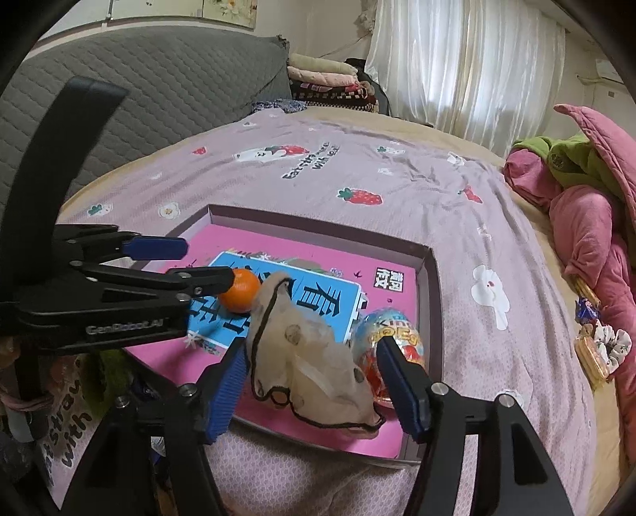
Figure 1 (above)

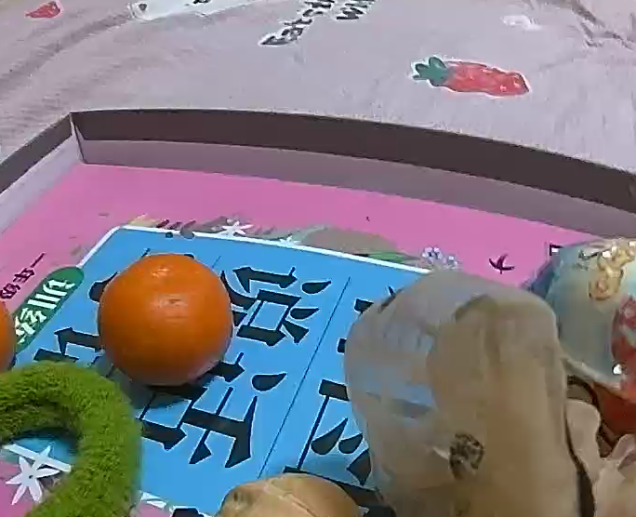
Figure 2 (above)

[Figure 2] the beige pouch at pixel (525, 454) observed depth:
73 mm.
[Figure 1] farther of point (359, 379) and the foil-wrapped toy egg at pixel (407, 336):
The foil-wrapped toy egg at pixel (407, 336).
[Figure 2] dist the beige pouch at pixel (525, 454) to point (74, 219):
234 mm.
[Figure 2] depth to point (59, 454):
147 mm.
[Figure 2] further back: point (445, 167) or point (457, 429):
Point (445, 167).
